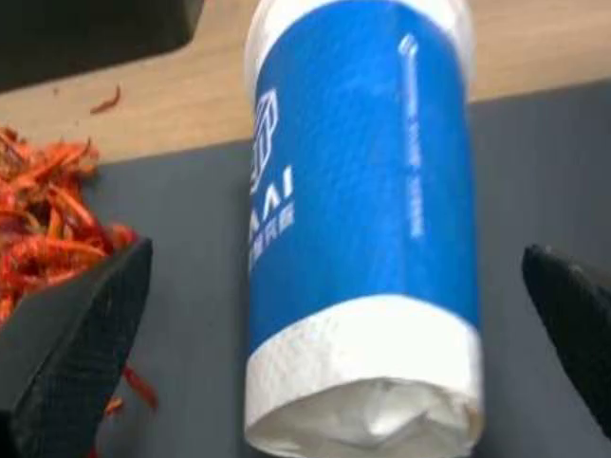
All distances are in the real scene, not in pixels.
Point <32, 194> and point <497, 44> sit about 27.2 centimeters from each other.
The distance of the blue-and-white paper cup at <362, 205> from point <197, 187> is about 14.4 centimeters.
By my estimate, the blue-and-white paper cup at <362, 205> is 12.2 centimeters from the camera.
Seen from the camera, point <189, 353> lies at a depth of 17.7 centimeters.
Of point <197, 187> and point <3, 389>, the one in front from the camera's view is point <3, 389>.
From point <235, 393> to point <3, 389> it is 9.7 centimeters.
